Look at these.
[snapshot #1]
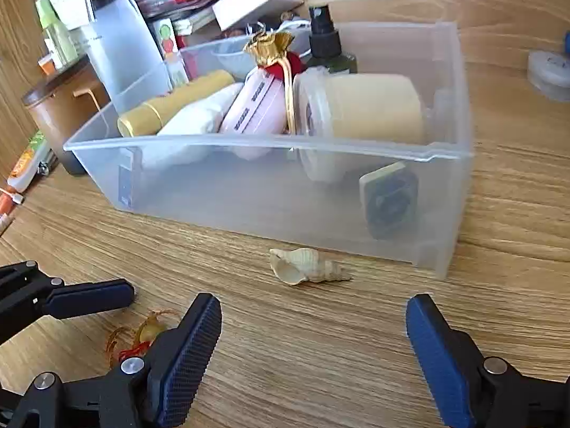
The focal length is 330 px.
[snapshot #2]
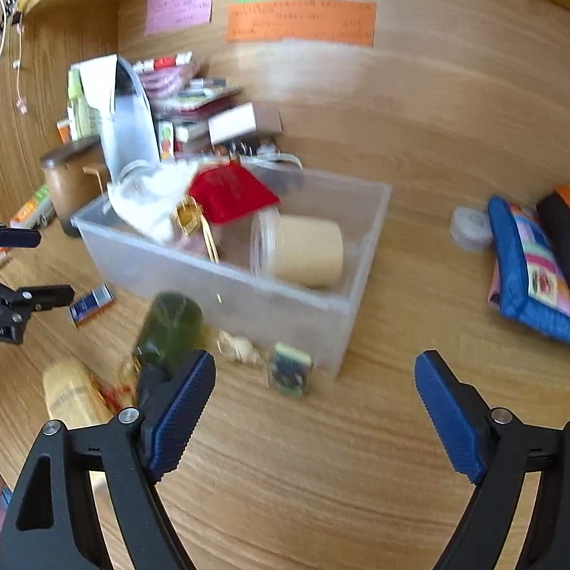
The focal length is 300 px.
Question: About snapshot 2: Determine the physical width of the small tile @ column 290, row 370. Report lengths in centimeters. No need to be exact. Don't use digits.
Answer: Three centimetres

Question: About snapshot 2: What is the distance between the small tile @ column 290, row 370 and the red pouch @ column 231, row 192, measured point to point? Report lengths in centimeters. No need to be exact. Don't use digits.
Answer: Fourteen centimetres

